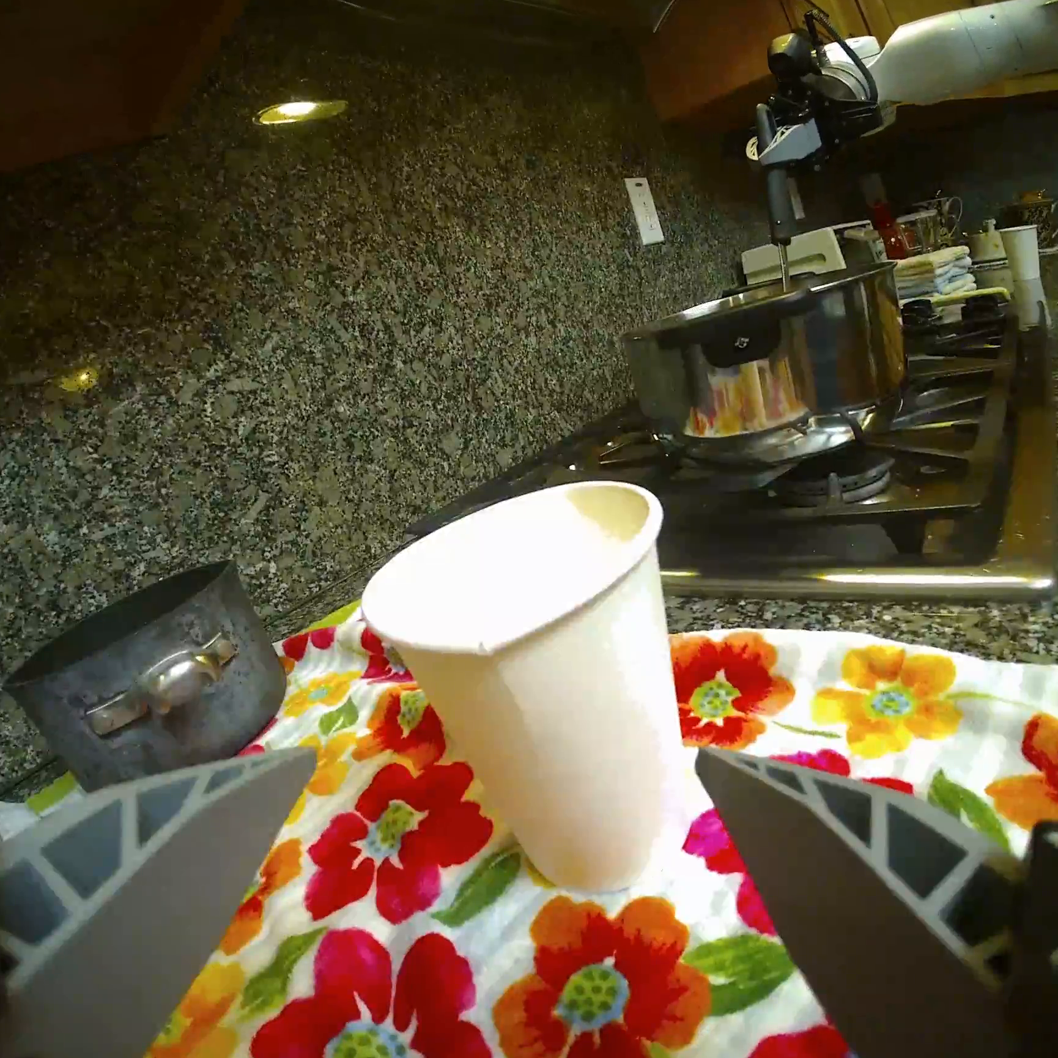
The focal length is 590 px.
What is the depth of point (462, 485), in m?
0.72
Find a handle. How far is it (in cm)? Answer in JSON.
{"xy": [180, 674], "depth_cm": 30.3}
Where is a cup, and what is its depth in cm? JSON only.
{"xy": [555, 552], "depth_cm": 18.8}
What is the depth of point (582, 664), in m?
0.13
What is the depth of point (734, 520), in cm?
37.9
